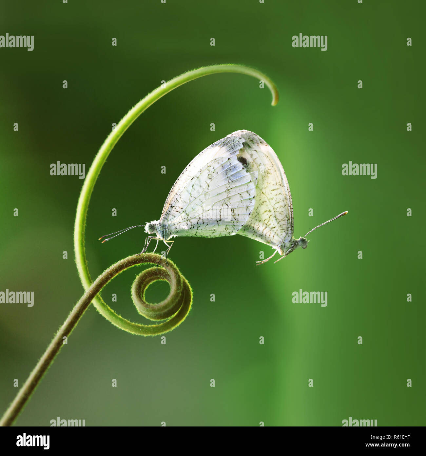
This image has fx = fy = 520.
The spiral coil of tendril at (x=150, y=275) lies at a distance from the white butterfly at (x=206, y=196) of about 1.8 centimeters.
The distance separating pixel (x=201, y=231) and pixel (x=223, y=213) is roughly 0.6 centimeters.
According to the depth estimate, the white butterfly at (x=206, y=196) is 9.7 centimeters from the camera.
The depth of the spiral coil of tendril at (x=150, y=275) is 9.0 centimeters.
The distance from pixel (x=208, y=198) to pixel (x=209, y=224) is 0.5 centimeters.
